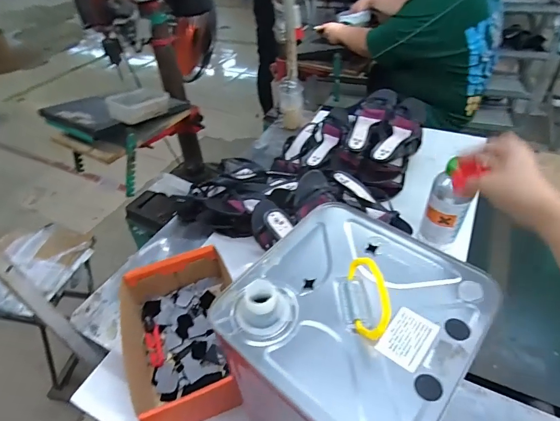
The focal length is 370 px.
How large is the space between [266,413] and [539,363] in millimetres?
533

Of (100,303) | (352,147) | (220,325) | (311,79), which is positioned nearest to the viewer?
(220,325)

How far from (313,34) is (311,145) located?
1.037m

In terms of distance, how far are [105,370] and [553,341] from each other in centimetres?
87.5

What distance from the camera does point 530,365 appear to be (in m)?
0.708

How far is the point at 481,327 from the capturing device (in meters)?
0.366

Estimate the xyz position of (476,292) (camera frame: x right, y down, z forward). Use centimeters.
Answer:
(21.4, 8.9, 39.8)

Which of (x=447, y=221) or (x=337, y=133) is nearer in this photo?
(x=447, y=221)

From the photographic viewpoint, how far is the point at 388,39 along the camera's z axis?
1.314m

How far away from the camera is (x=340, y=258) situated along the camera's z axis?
17.43 inches

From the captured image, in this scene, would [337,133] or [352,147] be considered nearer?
[352,147]

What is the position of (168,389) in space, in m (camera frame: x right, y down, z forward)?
(-0.205, 0.330, 0.675)

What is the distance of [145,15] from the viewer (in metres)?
1.191

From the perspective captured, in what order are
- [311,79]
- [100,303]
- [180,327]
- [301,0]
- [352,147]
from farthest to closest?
[311,79] > [301,0] > [352,147] > [100,303] > [180,327]

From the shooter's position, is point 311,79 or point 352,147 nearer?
point 352,147

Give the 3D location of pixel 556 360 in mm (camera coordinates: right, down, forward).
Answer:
(525, 285, 696)

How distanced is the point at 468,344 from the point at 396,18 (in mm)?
1232

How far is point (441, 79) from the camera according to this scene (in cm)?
133.7

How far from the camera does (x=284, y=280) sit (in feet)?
1.390

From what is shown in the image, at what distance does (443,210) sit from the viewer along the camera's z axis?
2.680 feet

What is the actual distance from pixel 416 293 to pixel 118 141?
3.244 feet

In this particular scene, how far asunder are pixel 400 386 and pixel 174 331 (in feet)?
1.740

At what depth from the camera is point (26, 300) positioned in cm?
68.7
